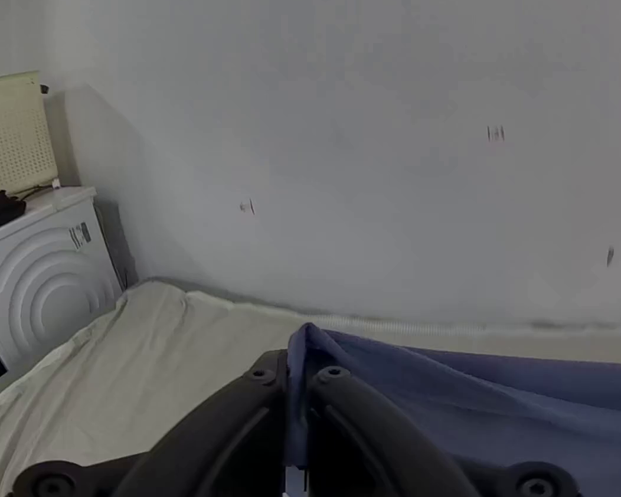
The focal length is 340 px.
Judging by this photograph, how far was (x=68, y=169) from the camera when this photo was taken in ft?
3.95

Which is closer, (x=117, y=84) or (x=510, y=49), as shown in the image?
(x=510, y=49)

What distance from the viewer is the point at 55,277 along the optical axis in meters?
0.91

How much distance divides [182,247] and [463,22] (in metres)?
1.05

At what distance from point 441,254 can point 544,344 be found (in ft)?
1.11

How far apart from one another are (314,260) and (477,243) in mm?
426

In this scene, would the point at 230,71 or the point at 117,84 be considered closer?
the point at 230,71

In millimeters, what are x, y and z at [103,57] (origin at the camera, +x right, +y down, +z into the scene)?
(-713, -641, 878)

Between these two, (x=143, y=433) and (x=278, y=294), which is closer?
(x=143, y=433)

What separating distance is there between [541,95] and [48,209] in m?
1.38

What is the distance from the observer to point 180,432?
67mm

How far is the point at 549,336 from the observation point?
66.8 cm

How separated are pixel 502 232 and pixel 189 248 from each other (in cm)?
93.9

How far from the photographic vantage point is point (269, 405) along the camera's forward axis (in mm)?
82

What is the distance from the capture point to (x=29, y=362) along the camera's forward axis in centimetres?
79.7

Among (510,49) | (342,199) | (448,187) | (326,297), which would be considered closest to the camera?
(510,49)

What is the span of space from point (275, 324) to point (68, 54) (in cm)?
126.8

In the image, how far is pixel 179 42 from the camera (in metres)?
0.76

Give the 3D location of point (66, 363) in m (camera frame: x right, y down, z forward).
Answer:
(-0.614, 0.318, 0.687)

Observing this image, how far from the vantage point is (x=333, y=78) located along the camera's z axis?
0.68 metres

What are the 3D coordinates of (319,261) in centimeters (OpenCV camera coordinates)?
(2.3, 3.7, 91.7)

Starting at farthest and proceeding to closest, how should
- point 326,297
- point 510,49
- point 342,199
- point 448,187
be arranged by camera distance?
point 326,297
point 342,199
point 448,187
point 510,49

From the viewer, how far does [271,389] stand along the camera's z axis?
0.09m
